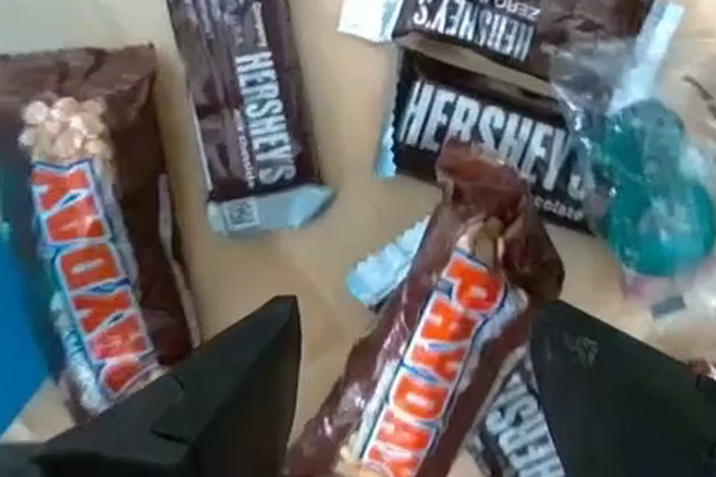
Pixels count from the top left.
**Question:** Where is the PayDay bar at (424, 347) relative to my fingertips, in my own frame (cm)? Format: JSON Count right and up and forward as positive.
**Answer:** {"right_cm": 0.3, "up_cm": -1.7, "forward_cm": 2.2}

